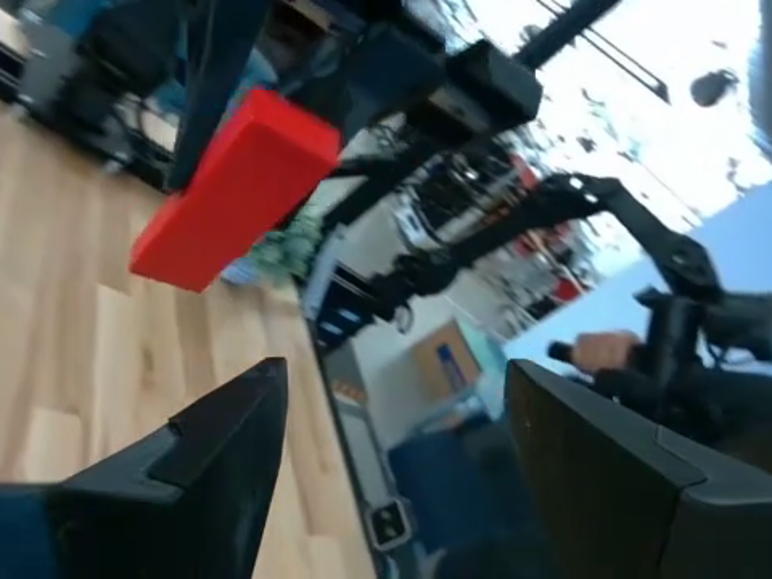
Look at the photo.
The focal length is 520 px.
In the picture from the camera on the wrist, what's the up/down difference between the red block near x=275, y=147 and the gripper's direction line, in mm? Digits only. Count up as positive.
42

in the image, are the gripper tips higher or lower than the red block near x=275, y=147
lower

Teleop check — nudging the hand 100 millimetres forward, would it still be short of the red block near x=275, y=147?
no

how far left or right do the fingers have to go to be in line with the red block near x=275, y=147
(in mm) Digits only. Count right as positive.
-37

